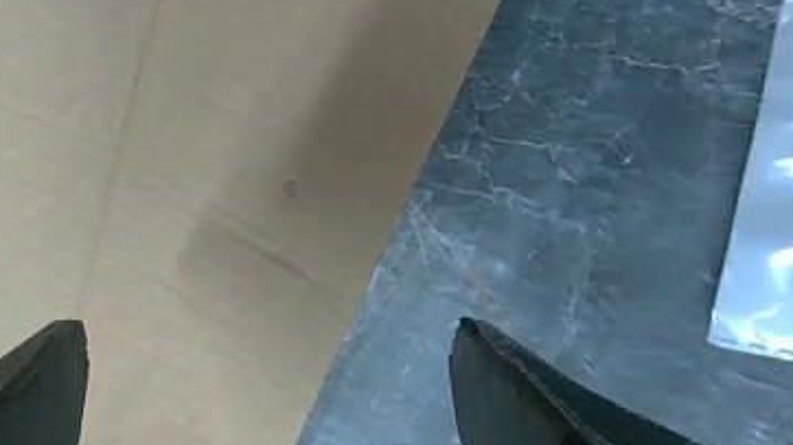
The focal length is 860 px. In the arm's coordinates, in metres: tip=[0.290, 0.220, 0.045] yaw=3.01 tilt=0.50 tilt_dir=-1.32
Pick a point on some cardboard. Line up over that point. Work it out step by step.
Cardboard: at (3, 18)
Where the gripper would land: (298, 255)
Error right in the picture ≈ -0.059 m
Error up in the picture ≈ 0.048 m
Picture right, in the arm's axes = (cos(yaw), sin(yaw)) = (cos(3.01), sin(3.01)) = (-0.991, 0.131)
Picture up, in the arm's axes = (-sin(yaw), cos(yaw)) = (-0.131, -0.991)
Move = error right * picture right + error up * picture up = -0.059 * (-0.991, 0.131) + 0.048 * (-0.131, -0.991) = (0.052, -0.055) m
Target = tip + move = (0.290, 0.220) + (0.052, -0.055) = (0.342, 0.165) m
Distance to move = sqrt(0.052^2 + (-0.055)^2) = 0.076 m
Lined up before the move (within 0.02 m)? 0.076 >= 0.02, so no
